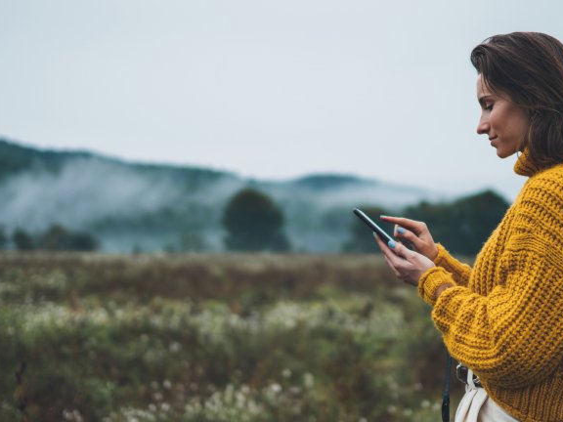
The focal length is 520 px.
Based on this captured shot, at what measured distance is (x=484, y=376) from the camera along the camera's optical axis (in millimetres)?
1714

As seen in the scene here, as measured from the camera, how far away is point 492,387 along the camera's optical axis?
182cm

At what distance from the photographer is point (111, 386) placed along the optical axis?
5.79m

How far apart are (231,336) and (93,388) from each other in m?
2.71

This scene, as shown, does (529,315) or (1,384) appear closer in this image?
(529,315)

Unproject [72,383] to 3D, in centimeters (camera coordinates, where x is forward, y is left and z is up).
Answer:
(561, 224, -186)

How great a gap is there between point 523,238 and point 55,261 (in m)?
18.5

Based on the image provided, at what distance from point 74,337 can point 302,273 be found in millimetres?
10591

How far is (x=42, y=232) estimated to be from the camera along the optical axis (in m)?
72.8

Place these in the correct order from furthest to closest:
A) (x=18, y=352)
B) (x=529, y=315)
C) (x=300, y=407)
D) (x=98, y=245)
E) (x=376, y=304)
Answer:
(x=98, y=245) > (x=376, y=304) > (x=18, y=352) > (x=300, y=407) > (x=529, y=315)

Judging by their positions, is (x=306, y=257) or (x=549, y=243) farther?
(x=306, y=257)

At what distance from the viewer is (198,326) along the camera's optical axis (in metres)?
8.65

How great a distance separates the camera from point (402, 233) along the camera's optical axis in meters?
2.31

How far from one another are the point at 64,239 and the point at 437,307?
7456cm

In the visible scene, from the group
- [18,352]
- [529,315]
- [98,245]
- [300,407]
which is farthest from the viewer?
[98,245]

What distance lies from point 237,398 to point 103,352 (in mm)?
2394

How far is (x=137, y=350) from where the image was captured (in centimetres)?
719

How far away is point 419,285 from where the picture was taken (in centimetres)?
189

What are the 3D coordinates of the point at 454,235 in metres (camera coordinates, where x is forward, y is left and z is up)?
(55.71, -18.77, -2.72)

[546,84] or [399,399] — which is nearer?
[546,84]

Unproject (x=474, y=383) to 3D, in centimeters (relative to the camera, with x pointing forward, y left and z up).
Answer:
(208, -78, -70)

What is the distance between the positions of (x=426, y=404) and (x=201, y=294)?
779 centimetres

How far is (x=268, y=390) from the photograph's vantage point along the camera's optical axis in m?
5.76
